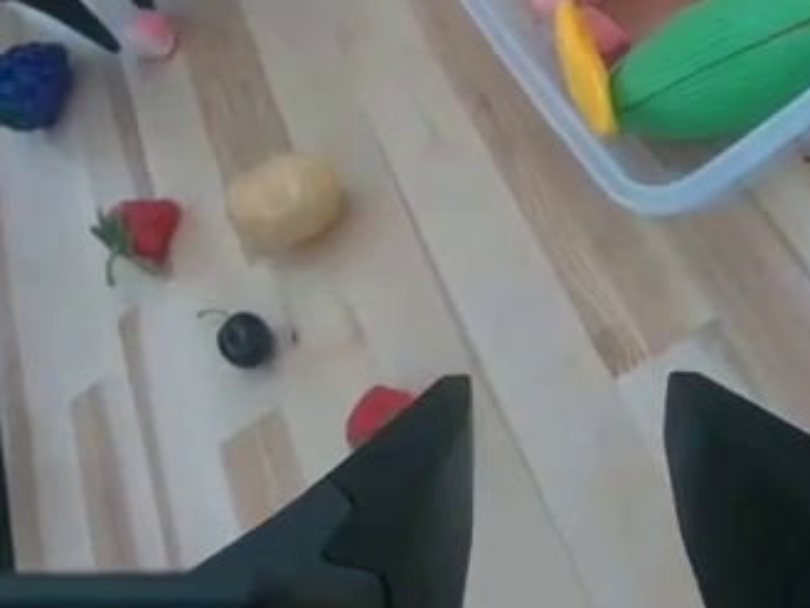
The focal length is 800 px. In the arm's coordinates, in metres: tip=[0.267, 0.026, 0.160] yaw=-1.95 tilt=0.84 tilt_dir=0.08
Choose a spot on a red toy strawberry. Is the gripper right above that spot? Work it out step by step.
Red toy strawberry: pixel (134, 232)
Where the gripper would land: (771, 502)
Offset right in the picture ≈ -0.293 m
Offset up in the picture ≈ 0.139 m
Picture right, in the arm's axes = (cos(yaw), sin(yaw)) = (cos(-1.95), sin(-1.95)) = (-0.370, -0.929)
Picture up, in the arm's axes = (-sin(yaw), cos(yaw)) = (0.929, -0.370)
Move = offset right × picture right + offset up × picture up = -0.293 × (-0.370, -0.929) + 0.139 × (0.929, -0.370) = (0.238, 0.221) m
Goal = tip + move = (0.267, 0.026) + (0.238, 0.221) = (0.505, 0.247) m
Length of the move = √(0.238² + 0.221²) = 0.325 m
Lined up (within 0.02 m)? 0.325 ≥ 0.02, so no
